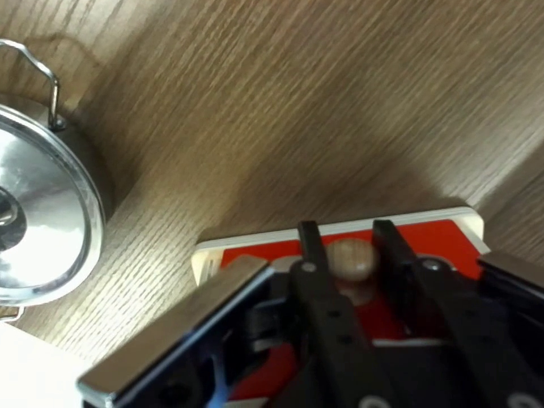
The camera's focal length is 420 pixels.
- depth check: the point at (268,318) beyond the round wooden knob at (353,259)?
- No.
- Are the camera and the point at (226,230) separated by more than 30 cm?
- No.
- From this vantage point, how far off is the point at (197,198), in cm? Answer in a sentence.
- It's 21.1 cm away.
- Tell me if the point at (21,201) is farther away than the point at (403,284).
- Yes.
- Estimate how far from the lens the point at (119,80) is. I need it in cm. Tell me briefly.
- Roughly 18.6 cm.
